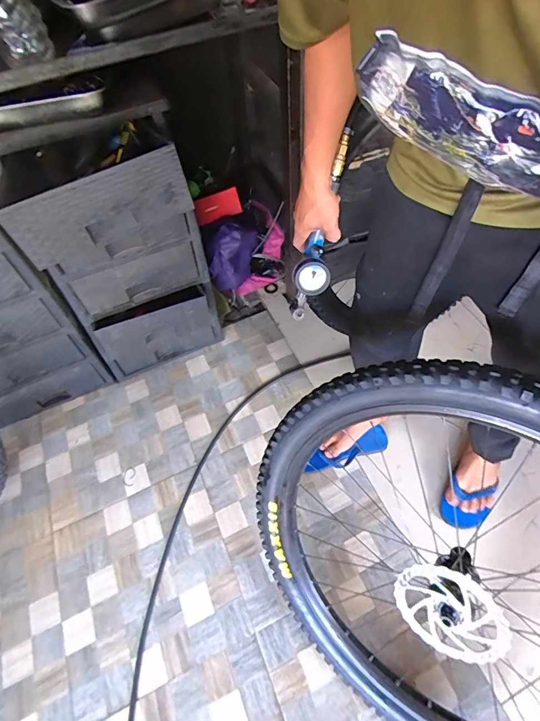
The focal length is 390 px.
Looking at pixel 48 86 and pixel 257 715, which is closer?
pixel 48 86

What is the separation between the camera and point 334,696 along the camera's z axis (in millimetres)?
880

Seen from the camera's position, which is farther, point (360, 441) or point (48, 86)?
point (360, 441)

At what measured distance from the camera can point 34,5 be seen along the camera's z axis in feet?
1.749

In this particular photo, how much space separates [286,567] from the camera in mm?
861

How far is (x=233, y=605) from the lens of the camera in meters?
0.962

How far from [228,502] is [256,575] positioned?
177mm

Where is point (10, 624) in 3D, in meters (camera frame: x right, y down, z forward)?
(-0.595, 0.592, 0.961)

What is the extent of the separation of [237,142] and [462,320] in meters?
0.929

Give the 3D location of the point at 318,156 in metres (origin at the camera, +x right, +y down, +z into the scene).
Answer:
(0.070, -0.299, 0.547)

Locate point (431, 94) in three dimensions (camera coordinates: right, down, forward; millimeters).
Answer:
(121, -201, 279)

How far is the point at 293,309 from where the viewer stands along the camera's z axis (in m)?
0.732

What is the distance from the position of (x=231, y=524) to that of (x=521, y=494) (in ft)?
2.369

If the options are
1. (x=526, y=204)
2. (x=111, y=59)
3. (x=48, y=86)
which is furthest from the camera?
(x=48, y=86)

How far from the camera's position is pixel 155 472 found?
1.113 metres

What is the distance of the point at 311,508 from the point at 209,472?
28.6 cm

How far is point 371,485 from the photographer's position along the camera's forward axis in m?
1.068

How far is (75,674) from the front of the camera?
91.3 cm

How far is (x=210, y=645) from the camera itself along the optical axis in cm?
93.2

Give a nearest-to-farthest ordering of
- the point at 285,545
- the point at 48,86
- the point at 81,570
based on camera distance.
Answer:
the point at 48,86, the point at 285,545, the point at 81,570

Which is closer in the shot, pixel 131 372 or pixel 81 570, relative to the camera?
pixel 81 570

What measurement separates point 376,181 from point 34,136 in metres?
0.778

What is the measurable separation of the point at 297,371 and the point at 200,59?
908 millimetres
